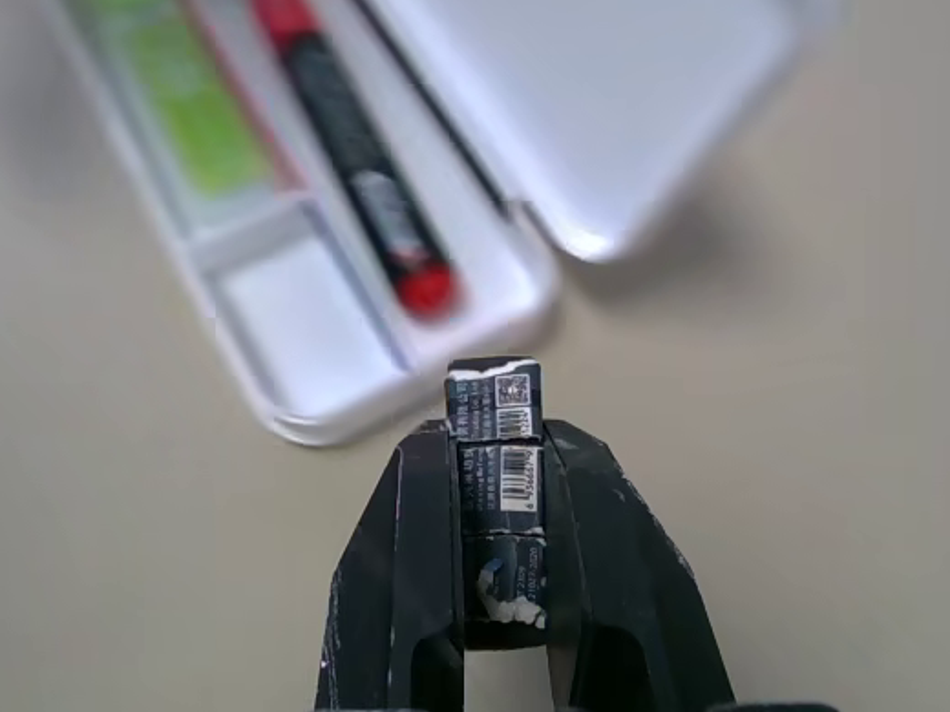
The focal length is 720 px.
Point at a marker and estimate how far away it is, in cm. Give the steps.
Location: (422, 278)
Endpoints: (329, 156), (374, 132)
Size in pixels = √((374 - 329)² + (156 - 132)²) = 51 px
Physical size ≈ 1.4 cm
Depth = focal length · physical size / size in pixels = 720 · 1.4 / 51 = 19.8 cm
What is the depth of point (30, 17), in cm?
22.6
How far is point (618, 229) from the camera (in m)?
0.171
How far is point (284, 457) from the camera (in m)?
0.185
